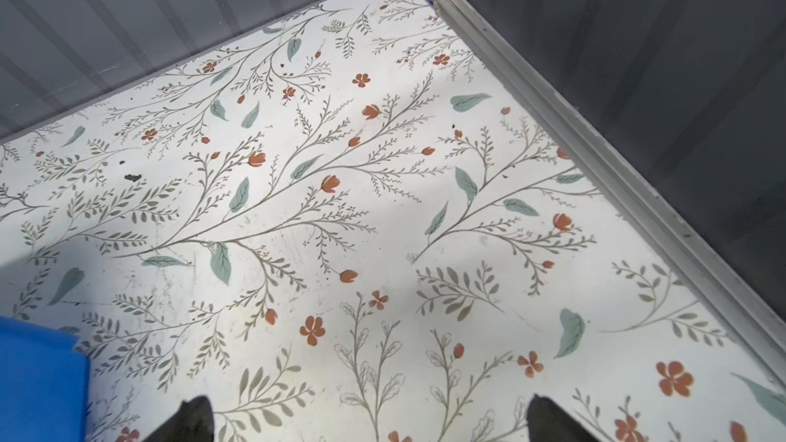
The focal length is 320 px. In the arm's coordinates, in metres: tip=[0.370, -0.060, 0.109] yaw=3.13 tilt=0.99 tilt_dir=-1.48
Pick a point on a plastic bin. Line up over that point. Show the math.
Plastic bin: at (10, 373)
Where the gripper would land: (395, 421)
Offset right in the picture ≈ -0.195 m
Offset up in the picture ≈ 0.021 m
Picture right, in the arm's axes = (cos(yaw), sin(yaw)) = (cos(3.13), sin(3.13)) = (-1.000, 0.012)
Picture up, in the arm's axes = (-sin(yaw), cos(yaw)) = (-0.012, -1.000)
Move = offset right × picture right + offset up × picture up = -0.195 × (-1.000, 0.012) + 0.021 × (-0.012, -1.000) = (0.195, -0.023) m
Target = tip + move = (0.370, -0.060) + (0.195, -0.023) = (0.565, -0.083) m
Distance to move = √(0.195² + (-0.023)²) = 0.196 m
Already lined up (within 0.02 m)? 0.196 ≥ 0.02, so no
